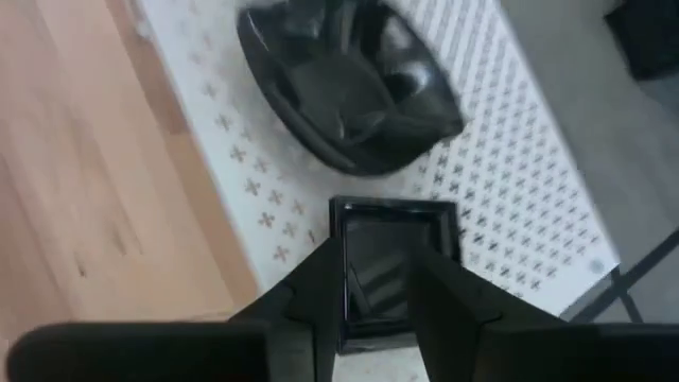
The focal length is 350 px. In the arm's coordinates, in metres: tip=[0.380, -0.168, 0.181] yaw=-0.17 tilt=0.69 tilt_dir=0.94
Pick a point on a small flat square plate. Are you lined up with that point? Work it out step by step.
Small flat square plate: at (393, 229)
Spot straight below the gripper: (321, 261)
Offset right in the picture ≈ 0.027 m
Offset up in the picture ≈ 0.013 m
Picture right, in the arm's axes = (cos(yaw), sin(yaw)) = (cos(-0.17), sin(-0.17)) = (0.986, -0.169)
Picture up, in the arm's axes = (-sin(yaw), cos(yaw)) = (0.169, 0.986)
Move = offset right × picture right + offset up × picture up = 0.027 × (0.986, -0.169) + 0.013 × (0.169, 0.986) = (0.029, 0.008) m
Goal = tip + move = (0.380, -0.168) + (0.029, 0.008) = (0.409, -0.160) m
Length of the move = √(0.029² + 0.008²) = 0.030 m
Lined up (within 0.02 m)? 0.030 ≥ 0.02, so no
